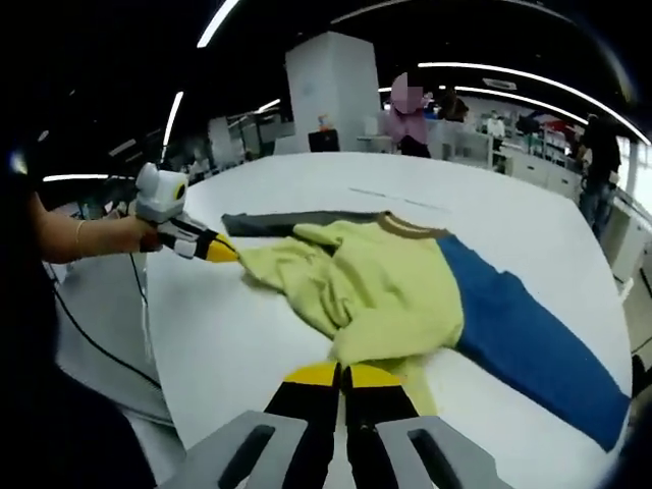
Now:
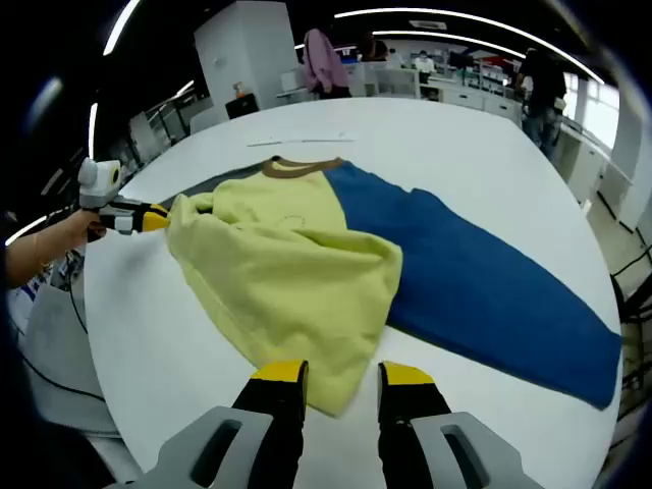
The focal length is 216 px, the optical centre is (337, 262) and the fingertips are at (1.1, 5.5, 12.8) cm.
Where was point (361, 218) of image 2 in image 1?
[468, 290]
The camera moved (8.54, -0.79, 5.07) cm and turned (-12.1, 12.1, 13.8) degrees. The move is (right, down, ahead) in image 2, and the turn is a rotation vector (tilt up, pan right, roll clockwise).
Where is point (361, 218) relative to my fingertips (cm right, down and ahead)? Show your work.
In image 1: (468, 290)
Lens distortion: too large to triangulate
Estimated depth ≈ 21.1 cm
Right of the camera = (x - centre x) · depth / focal length = (361 - 337) · 21.1 / 216 = 2.3 cm
Down from the camera = (y - centre y) · depth / focal length = (218 - 262) · 21.1 / 216 = -4.3 cm
Offset = (right, down, depth) - fingertips = (2.3, -4.3, 21.1) - (1.1, 5.5, 12.8) = (1.2, -9.8, 8.3) cm
Would the fingertips close on that exact spot? no
